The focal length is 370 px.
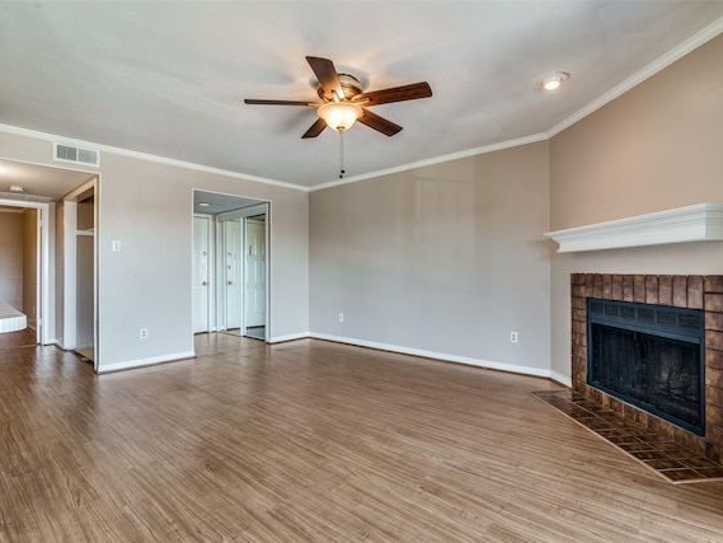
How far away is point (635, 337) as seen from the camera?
9.60 ft

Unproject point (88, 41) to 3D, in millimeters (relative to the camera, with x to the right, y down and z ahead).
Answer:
(-1661, -1398, 2241)

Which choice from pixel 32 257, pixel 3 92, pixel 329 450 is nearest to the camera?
pixel 329 450

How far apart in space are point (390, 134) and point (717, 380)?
272cm

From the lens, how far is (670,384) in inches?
102

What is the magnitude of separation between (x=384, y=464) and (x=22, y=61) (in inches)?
137

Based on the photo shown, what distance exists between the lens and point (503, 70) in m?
2.62

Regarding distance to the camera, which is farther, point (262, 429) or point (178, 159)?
point (178, 159)

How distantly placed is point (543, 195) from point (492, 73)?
1.67 metres

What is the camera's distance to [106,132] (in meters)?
3.69

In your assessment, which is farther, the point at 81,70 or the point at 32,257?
the point at 32,257

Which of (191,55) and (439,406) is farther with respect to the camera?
(439,406)

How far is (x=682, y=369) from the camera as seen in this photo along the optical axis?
2.50 metres

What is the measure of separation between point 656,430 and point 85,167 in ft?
18.8

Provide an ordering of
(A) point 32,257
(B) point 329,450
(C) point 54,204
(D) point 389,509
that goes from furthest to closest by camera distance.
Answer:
(A) point 32,257, (C) point 54,204, (B) point 329,450, (D) point 389,509

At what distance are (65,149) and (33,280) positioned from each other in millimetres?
4879

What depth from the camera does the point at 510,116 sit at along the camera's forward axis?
11.1 ft

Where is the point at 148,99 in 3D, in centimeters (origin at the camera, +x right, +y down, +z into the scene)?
(-173, -139, 299)

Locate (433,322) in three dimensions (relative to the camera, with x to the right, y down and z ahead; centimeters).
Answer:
(93, 65, 475)

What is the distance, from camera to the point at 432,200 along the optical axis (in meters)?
4.76

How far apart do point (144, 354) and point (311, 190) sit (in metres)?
3.45

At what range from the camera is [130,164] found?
4.33 metres

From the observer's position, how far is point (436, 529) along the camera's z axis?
1.66m
